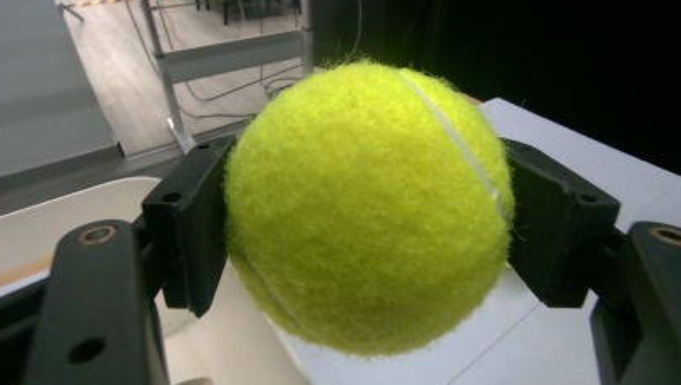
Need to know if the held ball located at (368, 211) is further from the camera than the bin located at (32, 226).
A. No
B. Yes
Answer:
A
